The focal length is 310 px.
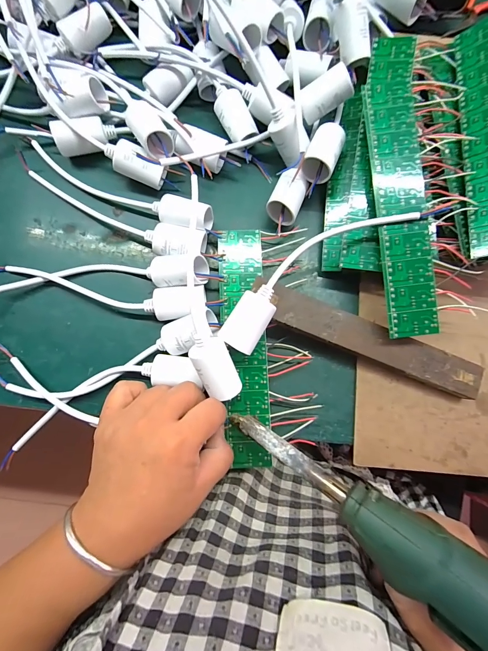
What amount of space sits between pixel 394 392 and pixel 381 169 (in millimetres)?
189

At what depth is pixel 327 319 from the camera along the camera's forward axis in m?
0.262

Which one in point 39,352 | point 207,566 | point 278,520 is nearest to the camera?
point 207,566

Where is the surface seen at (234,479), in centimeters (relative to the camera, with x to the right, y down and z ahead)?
(-0.8, 13.0, 26.2)

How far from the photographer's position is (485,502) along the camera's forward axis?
2.541 ft

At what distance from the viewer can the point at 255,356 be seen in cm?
26.7

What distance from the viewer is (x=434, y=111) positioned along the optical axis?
0.889 feet

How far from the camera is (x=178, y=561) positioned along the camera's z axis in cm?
19.8

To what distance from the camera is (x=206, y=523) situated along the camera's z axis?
0.731 ft

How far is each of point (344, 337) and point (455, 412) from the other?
0.409ft

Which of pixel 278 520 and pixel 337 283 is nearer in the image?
pixel 278 520

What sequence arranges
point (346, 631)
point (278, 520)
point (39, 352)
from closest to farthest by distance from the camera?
point (346, 631) < point (278, 520) < point (39, 352)

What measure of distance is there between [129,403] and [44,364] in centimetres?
10.2

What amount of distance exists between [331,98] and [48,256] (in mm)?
288

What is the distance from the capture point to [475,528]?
1.000 m

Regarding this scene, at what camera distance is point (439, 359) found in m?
0.264

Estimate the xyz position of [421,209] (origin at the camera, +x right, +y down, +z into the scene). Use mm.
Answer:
(140, -91, 244)

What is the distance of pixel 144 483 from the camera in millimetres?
192

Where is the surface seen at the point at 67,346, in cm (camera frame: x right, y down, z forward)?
(-15.9, 1.9, 27.8)

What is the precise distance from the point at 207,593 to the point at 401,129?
35.1cm

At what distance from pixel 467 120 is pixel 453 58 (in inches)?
2.48

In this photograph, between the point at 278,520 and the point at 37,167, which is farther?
the point at 37,167

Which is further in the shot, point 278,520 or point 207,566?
point 278,520
